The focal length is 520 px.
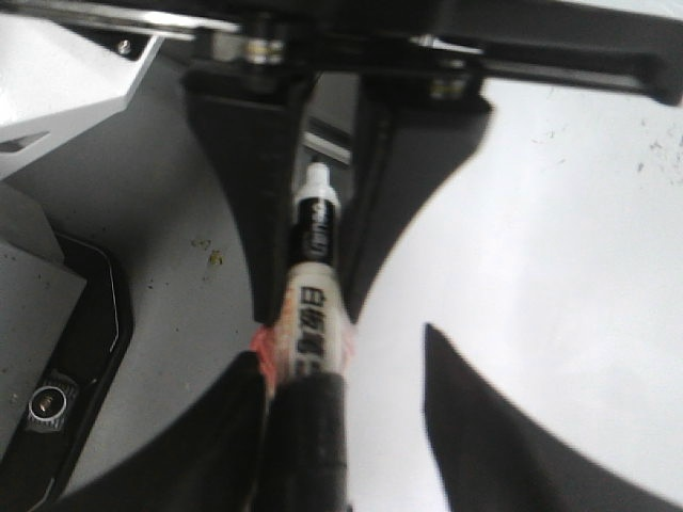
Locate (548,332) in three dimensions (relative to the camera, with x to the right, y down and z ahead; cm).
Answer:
(14.5, 6.1, 36.5)

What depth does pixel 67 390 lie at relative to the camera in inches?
32.41

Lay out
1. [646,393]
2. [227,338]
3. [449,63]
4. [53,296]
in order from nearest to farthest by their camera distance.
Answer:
[449,63] < [646,393] < [53,296] < [227,338]

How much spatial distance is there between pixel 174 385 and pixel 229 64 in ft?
3.258

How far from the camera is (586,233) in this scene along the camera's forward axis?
382 mm

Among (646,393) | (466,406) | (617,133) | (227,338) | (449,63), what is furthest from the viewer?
(227,338)

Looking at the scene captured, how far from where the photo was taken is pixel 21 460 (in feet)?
2.549

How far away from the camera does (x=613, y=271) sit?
359 millimetres

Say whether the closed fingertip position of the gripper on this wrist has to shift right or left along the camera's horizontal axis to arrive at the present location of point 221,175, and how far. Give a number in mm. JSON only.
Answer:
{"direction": "left", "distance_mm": 31}

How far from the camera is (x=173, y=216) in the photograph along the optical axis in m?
1.095

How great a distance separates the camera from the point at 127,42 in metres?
0.363

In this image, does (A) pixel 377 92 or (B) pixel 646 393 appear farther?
(B) pixel 646 393

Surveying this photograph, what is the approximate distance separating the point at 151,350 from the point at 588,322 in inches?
33.55

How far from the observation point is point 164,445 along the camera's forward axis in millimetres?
77

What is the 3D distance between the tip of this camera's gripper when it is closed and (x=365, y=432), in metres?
0.316

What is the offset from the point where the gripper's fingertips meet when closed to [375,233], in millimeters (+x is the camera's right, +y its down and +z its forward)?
(7, -35, 21)

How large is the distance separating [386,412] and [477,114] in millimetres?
337

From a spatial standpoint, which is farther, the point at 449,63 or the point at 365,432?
the point at 365,432

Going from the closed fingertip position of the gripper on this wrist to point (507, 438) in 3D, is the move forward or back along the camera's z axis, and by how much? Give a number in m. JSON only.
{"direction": "back", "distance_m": 0.040}

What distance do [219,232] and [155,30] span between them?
1018mm

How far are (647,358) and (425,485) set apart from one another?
6.53 inches

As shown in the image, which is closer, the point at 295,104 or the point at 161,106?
the point at 295,104

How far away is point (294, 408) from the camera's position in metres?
0.109

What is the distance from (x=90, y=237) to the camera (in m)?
1.019

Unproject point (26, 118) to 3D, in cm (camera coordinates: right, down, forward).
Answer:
(-20.9, -8.3, 35.5)

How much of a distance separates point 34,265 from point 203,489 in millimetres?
706

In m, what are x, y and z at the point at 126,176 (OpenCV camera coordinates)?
(-0.432, -0.137, 1.079)
